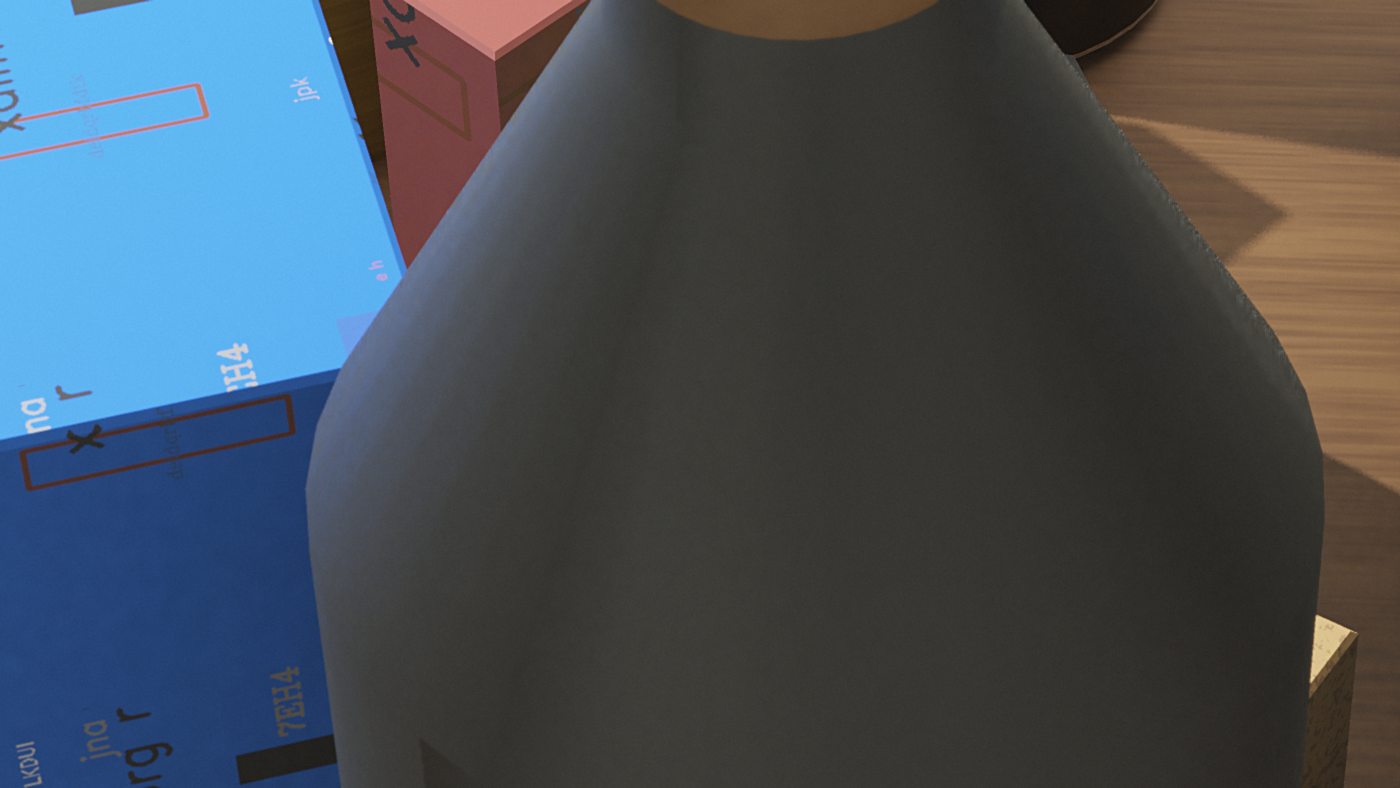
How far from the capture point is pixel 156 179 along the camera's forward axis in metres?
0.475

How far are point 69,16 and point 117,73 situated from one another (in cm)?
1.1

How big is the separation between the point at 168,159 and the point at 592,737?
113 mm

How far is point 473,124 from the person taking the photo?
0.709 meters

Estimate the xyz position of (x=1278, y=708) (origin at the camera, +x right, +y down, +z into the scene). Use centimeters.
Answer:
(4.9, 2.7, 40.7)

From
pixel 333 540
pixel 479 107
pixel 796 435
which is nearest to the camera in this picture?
pixel 796 435

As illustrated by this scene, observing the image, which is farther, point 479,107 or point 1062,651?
point 479,107

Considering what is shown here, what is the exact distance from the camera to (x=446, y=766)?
15.58 inches

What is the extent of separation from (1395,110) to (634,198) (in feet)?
1.425

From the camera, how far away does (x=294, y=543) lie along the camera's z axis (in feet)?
1.541

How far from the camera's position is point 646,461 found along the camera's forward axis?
0.378 m

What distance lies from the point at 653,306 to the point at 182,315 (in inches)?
3.88

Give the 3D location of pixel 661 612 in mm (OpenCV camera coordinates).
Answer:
(-3, 17, 381)

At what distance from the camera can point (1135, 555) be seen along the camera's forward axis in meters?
0.387

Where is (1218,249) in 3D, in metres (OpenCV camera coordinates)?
(0.083, -0.023, 0.769)

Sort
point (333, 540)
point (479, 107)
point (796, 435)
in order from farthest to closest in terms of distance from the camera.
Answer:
point (479, 107) > point (333, 540) > point (796, 435)

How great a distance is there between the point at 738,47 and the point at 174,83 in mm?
135

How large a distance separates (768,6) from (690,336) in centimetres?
2.9

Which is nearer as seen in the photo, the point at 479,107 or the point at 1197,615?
the point at 1197,615

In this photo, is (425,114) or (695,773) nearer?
(695,773)

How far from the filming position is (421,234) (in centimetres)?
74.0

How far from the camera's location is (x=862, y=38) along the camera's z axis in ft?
1.187

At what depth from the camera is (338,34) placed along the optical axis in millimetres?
762
